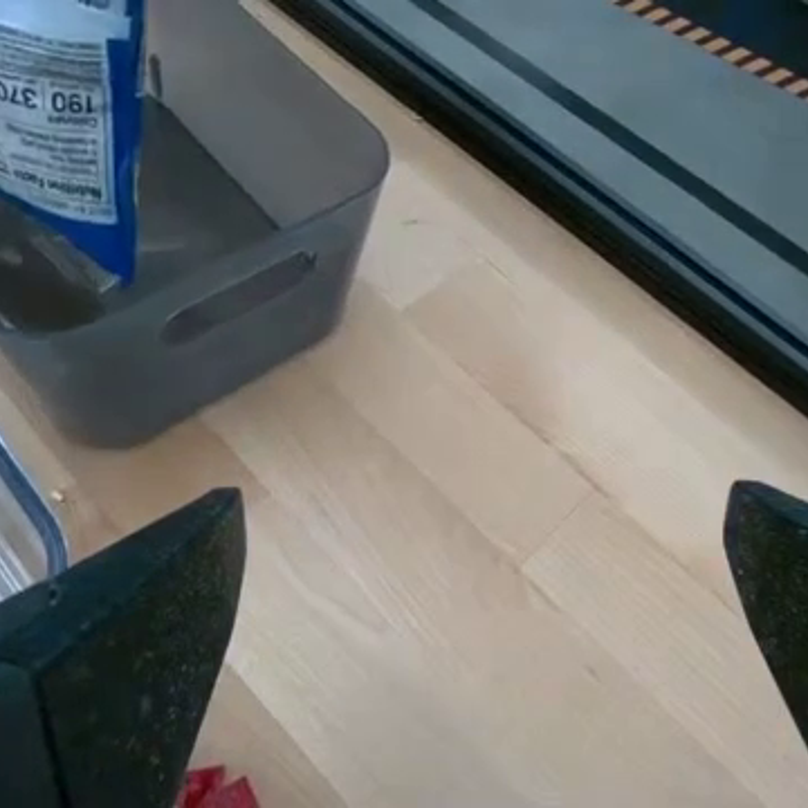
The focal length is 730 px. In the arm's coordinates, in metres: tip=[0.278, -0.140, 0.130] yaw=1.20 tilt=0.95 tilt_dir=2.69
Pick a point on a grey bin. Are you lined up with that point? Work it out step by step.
Grey bin: at (216, 268)
Spot straight below the gripper: (401, 715)
Error right in the image ≈ -0.064 m
Error up in the image ≈ 0.106 m
Image right, in the arm's axes = (cos(yaw), sin(yaw)) = (cos(1.20), sin(1.20)) = (0.362, 0.932)
Image up, in the arm's axes = (-sin(yaw), cos(yaw)) = (-0.932, 0.362)
Move = error right * image right + error up * image up = -0.064 * (0.362, 0.932) + 0.106 * (-0.932, 0.362) = (-0.122, -0.021) m
Target = tip + move = (0.278, -0.140) + (-0.122, -0.021) = (0.156, -0.161) m
Length of the move = sqrt((-0.122)^2 + (-0.021)^2) = 0.124 m
Lined up (within 0.02 m)? 0.124 >= 0.02, so no
